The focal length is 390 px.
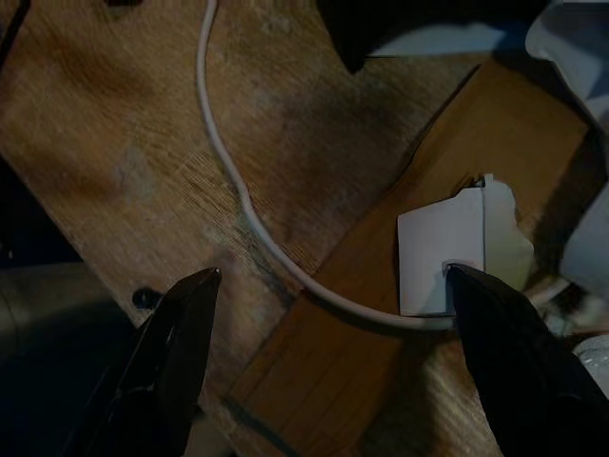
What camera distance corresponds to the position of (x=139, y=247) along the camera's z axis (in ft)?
0.519

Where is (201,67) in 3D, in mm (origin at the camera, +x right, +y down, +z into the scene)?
(-44, -67, 166)

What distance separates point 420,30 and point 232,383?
0.461ft

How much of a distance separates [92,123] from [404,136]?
13.7 cm

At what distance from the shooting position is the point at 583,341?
0.108 metres

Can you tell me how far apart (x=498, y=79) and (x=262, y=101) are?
0.087m

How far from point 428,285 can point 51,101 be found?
185mm

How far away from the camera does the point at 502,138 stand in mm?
124

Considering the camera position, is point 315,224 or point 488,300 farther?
point 315,224

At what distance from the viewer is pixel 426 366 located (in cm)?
11.9

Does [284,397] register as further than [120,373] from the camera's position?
Yes

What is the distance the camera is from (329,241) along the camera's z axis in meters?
0.137

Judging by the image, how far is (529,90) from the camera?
12.6 centimetres

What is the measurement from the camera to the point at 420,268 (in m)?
0.119

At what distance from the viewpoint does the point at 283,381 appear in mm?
123

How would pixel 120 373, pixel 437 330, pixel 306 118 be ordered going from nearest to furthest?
1. pixel 120 373
2. pixel 437 330
3. pixel 306 118

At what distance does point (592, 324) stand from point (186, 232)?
137 millimetres

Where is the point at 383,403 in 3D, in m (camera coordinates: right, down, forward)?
(0.024, 0.055, 0.118)

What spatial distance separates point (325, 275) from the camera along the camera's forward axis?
12.8 centimetres

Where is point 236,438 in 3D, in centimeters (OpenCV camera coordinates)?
(-2.3, 7.1, 12.7)

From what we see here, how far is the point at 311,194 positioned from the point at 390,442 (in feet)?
0.279

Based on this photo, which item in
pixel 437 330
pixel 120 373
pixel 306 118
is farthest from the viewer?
pixel 306 118

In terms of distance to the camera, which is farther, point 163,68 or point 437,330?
point 163,68
